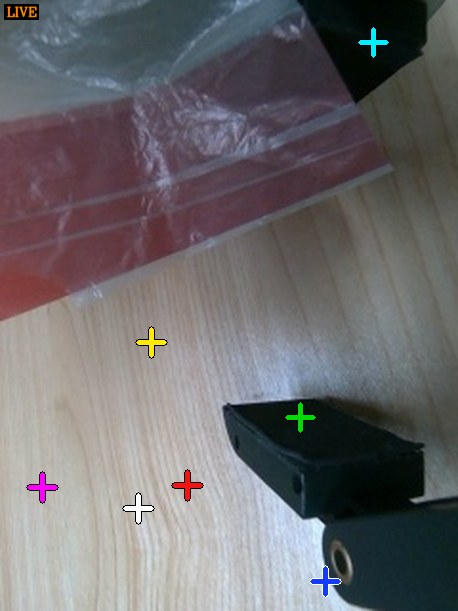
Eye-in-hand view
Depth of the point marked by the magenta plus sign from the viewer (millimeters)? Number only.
158
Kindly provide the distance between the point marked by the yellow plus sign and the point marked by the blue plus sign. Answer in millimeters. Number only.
84
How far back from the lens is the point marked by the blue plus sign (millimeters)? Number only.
102
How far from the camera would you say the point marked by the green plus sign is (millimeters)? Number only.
83
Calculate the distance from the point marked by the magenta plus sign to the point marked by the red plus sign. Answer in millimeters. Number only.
69
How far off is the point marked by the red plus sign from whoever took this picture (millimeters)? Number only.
125
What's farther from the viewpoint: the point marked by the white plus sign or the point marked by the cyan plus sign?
point marked by the white plus sign
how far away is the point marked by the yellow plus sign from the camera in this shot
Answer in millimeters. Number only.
139
